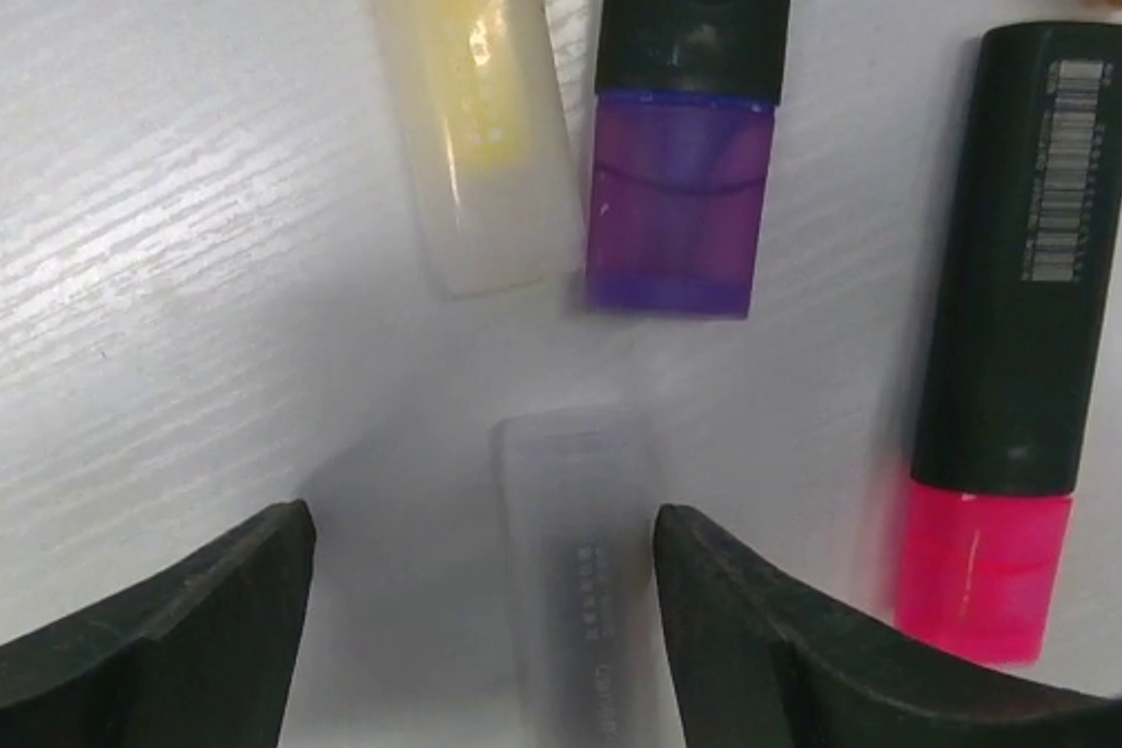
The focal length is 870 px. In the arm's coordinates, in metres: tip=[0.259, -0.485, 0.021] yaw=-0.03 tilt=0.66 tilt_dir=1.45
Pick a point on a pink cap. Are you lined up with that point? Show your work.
Pink cap: at (982, 557)
Spot straight below the gripper: (481, 514)
Gap right in the picture ≈ 0.082 m
Gap up in the picture ≈ -0.005 m
Picture right, in the arm's axes = (cos(yaw), sin(yaw)) = (cos(-0.03), sin(-0.03)) = (1.000, -0.030)
Picture up, in the arm's axes = (-sin(yaw), cos(yaw)) = (0.030, 1.000)
Move = gap right × picture right + gap up × picture up = 0.082 × (1.000, -0.030) + (-0.005) × (0.030, 1.000) = (0.082, -0.007) m
Target = tip + move = (0.259, -0.485) + (0.082, -0.007) = (0.341, -0.492) m
Distance to move = √(0.082² + (-0.007)²) = 0.082 m
Lined up (within 0.02 m)? 0.082 ≥ 0.02, so no
